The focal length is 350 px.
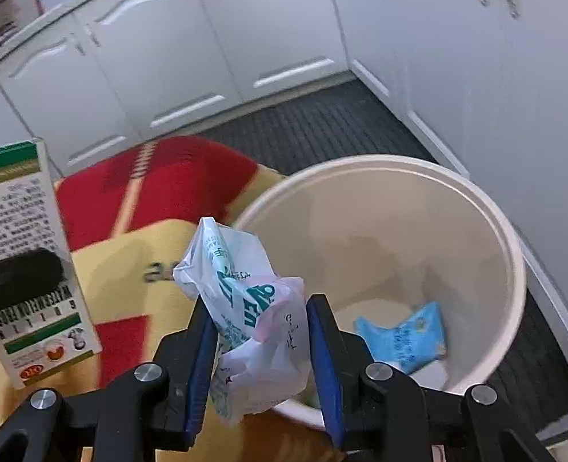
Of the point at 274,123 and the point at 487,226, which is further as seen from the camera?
the point at 274,123

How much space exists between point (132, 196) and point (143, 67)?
1107mm

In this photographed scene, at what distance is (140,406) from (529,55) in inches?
22.38

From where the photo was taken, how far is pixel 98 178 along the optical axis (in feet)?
1.148

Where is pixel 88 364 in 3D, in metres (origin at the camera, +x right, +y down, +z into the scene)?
(-0.126, 0.090, 0.194)

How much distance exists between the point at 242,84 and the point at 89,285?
1.231 meters

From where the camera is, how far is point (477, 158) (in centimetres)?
65.7

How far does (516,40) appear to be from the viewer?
380mm

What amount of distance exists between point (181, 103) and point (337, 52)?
66.0 cm

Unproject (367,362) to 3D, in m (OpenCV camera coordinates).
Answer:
(0.022, 0.034, 0.086)

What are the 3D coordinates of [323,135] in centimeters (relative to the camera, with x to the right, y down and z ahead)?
(13.6, -32.4, 117.0)

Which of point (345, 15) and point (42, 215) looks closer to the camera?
point (42, 215)

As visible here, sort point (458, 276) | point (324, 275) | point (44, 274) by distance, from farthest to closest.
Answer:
point (324, 275)
point (458, 276)
point (44, 274)

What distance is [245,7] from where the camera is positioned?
1.076 metres

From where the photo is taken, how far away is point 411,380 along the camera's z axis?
0.076 m

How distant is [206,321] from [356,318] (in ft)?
1.381

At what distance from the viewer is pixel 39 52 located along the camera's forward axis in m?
0.982

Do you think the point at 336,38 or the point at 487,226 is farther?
the point at 336,38

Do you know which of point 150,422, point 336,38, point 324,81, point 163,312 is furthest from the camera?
point 324,81

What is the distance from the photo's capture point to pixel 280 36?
1.184m

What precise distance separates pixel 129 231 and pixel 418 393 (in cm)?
25.7

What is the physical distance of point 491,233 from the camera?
0.898ft

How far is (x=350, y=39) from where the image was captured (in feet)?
3.828
